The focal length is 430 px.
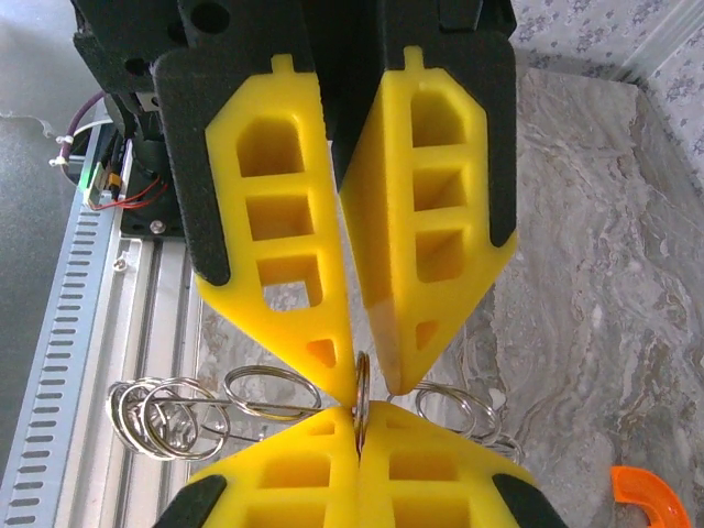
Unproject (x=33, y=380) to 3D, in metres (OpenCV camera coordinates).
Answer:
(-0.264, 0.095, 0.351)

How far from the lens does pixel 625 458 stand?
0.437 metres

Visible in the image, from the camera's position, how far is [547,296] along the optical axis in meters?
0.506

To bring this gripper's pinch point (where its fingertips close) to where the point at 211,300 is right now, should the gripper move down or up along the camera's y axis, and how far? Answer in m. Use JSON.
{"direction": "up", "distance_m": 0.029}

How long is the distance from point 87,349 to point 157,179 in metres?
0.178

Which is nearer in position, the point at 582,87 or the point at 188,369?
the point at 188,369

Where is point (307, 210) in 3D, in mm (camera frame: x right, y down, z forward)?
(-8, -10, 78)

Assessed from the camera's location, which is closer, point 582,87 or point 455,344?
point 455,344

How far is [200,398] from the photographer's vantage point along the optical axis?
35.8cm

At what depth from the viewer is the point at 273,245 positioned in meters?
0.076

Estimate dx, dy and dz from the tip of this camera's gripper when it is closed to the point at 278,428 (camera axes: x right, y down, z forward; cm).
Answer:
(-6.6, 10.8, 28.2)

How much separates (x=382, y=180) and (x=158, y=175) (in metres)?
0.415

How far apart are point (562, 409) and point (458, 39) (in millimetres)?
460

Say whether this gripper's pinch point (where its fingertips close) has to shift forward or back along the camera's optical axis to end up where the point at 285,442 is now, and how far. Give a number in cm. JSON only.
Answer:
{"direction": "back", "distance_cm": 1.9}

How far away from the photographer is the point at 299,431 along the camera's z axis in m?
0.079

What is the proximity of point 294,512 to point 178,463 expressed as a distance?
34.2cm

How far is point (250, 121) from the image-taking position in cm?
7.3

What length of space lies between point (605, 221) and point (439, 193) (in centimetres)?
59.7

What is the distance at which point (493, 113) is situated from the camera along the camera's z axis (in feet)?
0.269

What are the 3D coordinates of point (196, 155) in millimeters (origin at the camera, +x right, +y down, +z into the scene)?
(-26, -18, 72)

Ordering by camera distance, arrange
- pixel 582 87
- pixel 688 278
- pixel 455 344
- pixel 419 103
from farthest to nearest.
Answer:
pixel 582 87 → pixel 688 278 → pixel 455 344 → pixel 419 103

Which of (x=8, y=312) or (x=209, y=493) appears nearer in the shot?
(x=209, y=493)

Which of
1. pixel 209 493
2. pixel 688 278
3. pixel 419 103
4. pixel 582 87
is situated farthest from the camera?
pixel 582 87

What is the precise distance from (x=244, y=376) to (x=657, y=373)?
1.519 ft

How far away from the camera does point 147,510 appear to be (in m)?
0.328

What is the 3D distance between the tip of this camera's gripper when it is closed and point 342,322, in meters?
0.028

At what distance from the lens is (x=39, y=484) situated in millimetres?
323
